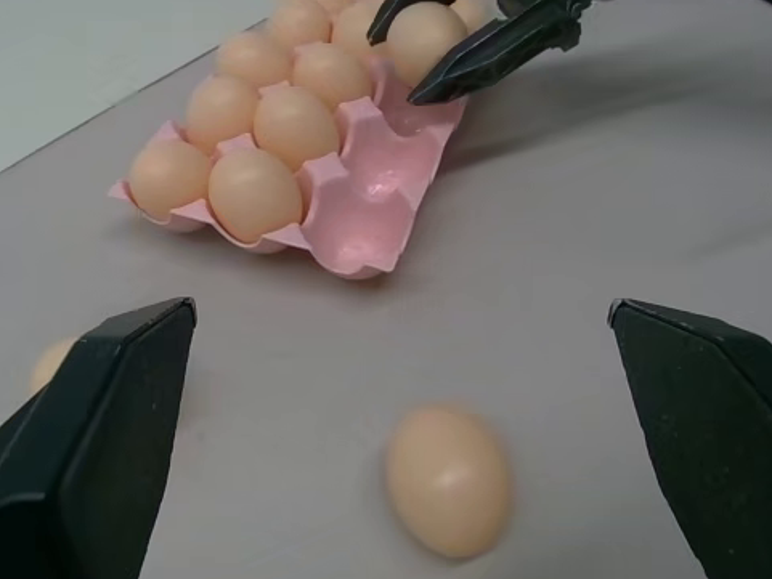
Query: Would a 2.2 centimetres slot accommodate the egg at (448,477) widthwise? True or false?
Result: false
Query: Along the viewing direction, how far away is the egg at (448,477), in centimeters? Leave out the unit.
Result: 18.6
